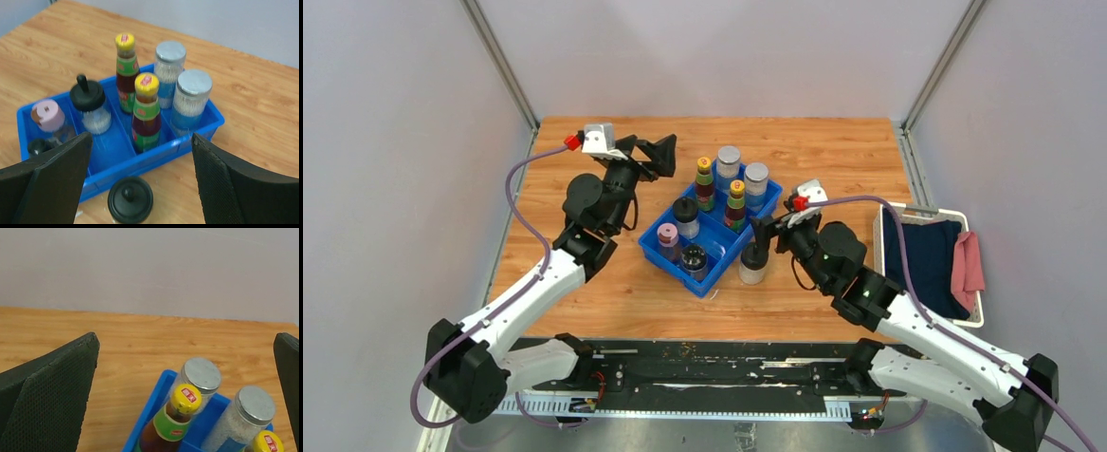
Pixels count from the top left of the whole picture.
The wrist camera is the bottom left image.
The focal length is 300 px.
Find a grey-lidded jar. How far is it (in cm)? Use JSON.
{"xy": [201, 375], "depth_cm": 41.0}
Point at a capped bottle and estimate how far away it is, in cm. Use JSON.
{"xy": [184, 401], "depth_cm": 31.8}
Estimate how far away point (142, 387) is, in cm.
54.9
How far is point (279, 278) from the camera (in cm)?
77.8
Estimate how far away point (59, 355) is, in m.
0.105
